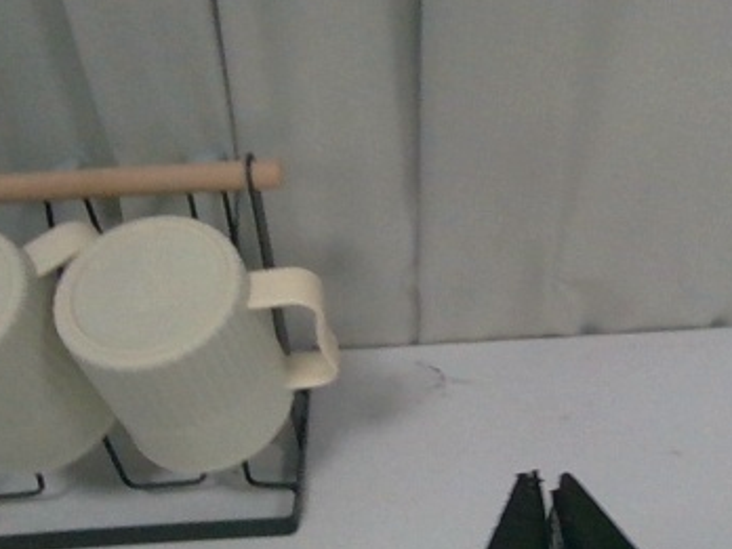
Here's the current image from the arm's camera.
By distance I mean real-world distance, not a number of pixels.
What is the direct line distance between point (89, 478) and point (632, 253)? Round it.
About 14 in
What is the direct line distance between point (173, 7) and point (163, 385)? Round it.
About 7 in
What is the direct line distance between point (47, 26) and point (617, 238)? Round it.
About 13 in
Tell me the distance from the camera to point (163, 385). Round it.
About 13 in
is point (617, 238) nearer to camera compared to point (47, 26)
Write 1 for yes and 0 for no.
0
